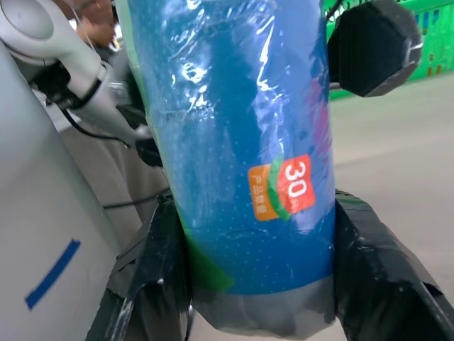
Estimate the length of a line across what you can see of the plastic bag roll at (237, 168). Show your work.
Physical span ≈ 3.9 cm
Edge pixels: (166, 172), (331, 163)
Span in pixels = √((331 − 166)² + (172 − 163)²) = 165 px
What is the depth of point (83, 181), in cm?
24.5
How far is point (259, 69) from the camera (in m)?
0.056
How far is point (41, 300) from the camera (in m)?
0.186
